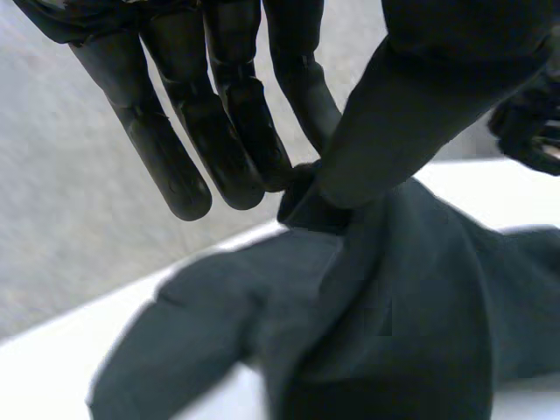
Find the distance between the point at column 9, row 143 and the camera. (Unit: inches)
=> about 20.7 inches
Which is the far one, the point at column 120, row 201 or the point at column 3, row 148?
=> the point at column 120, row 201
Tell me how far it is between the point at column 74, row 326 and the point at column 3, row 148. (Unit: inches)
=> about 11.7 inches
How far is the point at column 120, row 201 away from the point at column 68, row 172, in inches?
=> about 3.7 inches
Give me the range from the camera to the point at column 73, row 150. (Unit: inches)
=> about 22.6 inches
